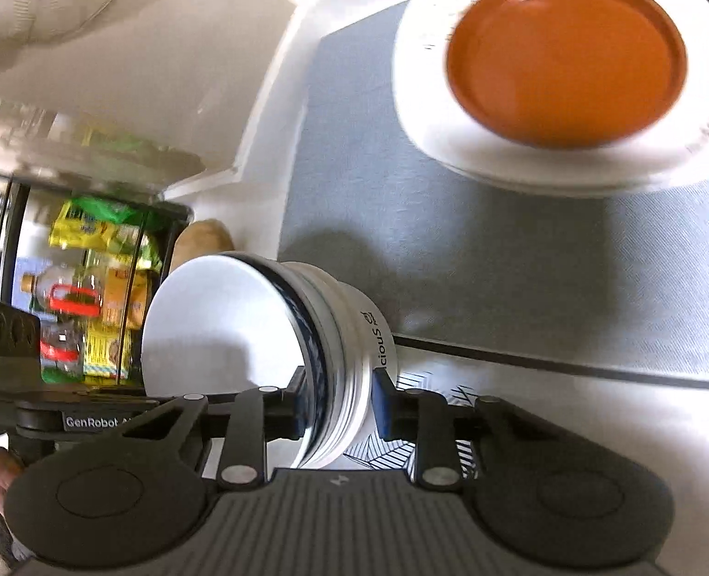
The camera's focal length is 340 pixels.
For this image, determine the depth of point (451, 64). About 17.6 cm from the camera.
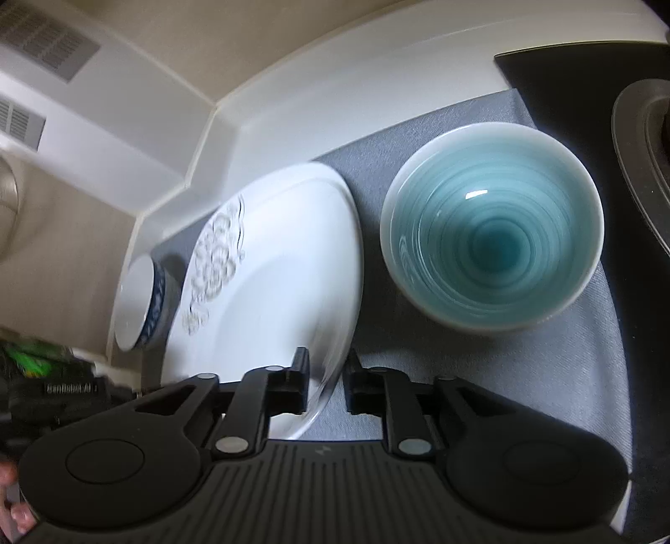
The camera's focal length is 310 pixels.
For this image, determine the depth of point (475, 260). About 17.6 cm from the camera.
